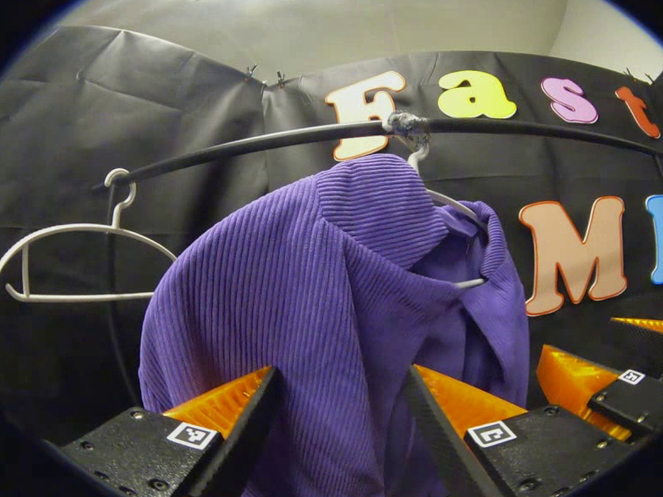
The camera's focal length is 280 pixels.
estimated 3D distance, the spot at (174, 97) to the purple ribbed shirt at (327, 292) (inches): 29.9
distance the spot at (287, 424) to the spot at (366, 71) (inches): 40.0
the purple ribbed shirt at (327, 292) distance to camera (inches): 5.0
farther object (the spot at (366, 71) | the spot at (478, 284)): spot at (366, 71)
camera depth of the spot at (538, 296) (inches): 18.4
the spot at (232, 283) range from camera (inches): 4.9
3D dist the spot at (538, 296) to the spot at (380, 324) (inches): 21.4
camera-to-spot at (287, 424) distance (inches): 4.6
